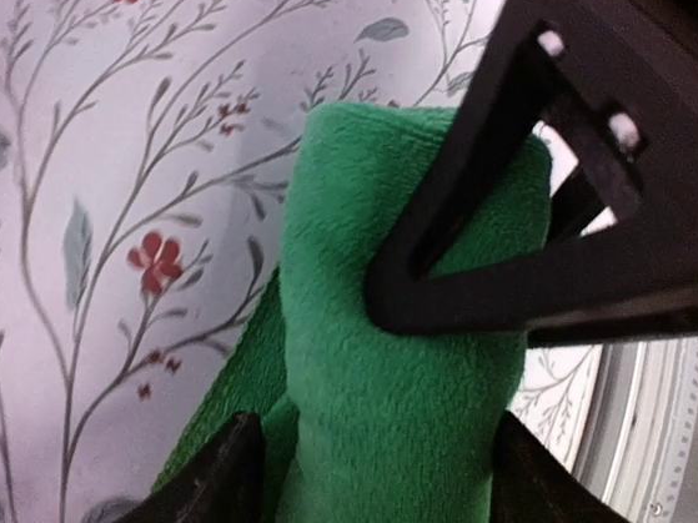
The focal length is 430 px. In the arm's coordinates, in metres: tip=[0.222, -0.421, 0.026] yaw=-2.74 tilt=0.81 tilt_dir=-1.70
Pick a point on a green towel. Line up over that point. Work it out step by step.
Green towel: at (396, 416)
Where the gripper would land: (371, 432)
Offset right in the picture ≈ -0.003 m
Offset up in the picture ≈ 0.008 m
Picture right, in the arm's axes = (cos(yaw), sin(yaw)) = (cos(-2.74), sin(-2.74)) = (-0.920, -0.391)
Picture up, in the arm's axes = (-sin(yaw), cos(yaw)) = (0.391, -0.920)
Move = offset right × picture right + offset up × picture up = -0.003 × (-0.920, -0.391) + 0.008 × (0.391, -0.920) = (0.006, -0.006) m
New position = tip + move = (0.222, -0.421) + (0.006, -0.006) = (0.228, -0.427) m
Distance to move = √(0.006² + (-0.006)²) = 0.008 m
Lined up before the move (within 0.02 m)? 0.008 < 0.02, so yes
